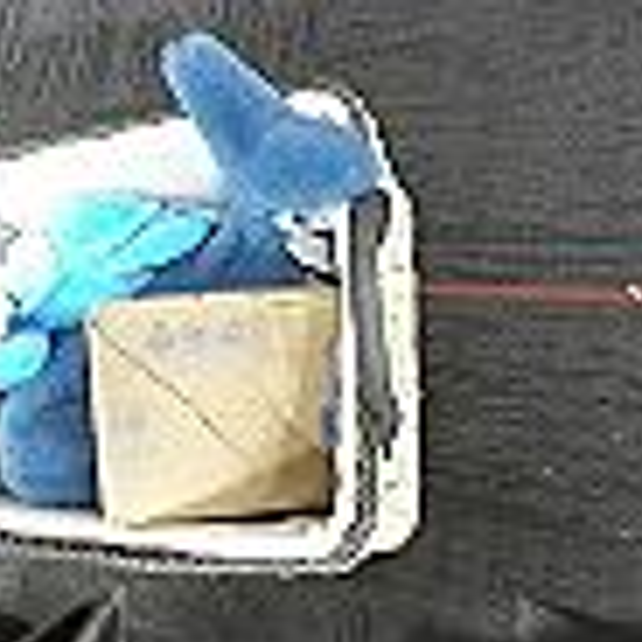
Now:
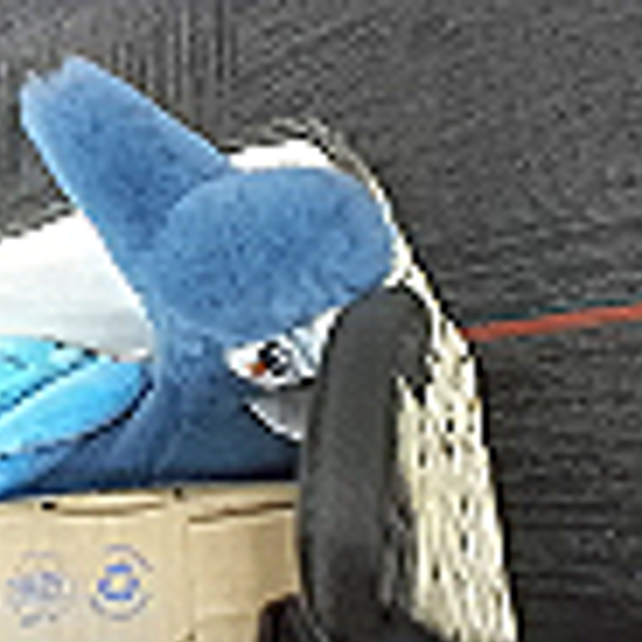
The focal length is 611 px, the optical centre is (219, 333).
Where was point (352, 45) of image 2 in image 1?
[417, 57]
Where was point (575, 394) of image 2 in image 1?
[522, 338]
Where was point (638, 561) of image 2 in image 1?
[536, 446]
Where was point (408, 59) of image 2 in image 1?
[458, 82]
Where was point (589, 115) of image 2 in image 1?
[572, 155]
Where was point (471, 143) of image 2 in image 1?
[490, 156]
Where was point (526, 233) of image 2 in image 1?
[513, 228]
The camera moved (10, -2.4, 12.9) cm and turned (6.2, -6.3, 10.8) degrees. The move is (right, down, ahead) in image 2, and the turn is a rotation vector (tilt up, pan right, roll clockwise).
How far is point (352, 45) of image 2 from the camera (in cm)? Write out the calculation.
Same point in image 1: (417, 57)
Lens distortion: small
Without the rotation = (417, 57) rotated by (-6.2, 6.3, -10.8) degrees = (433, 87)
Parallax in x = 433 - 352 = 81 px
Pixels from centre = 433 - 219 = 214 px
Depth = (focal length · move right - pixels from centre · move ahead) / parallax = (611 · 10 - 214 · 12.9) / 81 = (6110 - 2760.6) / 81 = 3349.4 / 81 = 41.4 cm
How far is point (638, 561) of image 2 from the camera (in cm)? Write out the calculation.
Same point in image 1: (536, 446)
Lens distortion: small
Without the rotation = (536, 446) rotated by (-6.2, 6.3, -10.8) degrees = (659, 452)
Parallax in y = 452 - 561 = -109 px
Pixels from centre = 452 - 333 = 119 px
Depth = (focal length · move down - pixels from centre · move ahead) / parallax = (611 · (-2.4) - 119 · 12.9) / (-109) = (-1466.4 - 1535.1) / (-109) = -3001.5 / (-109) = 27.5 cm
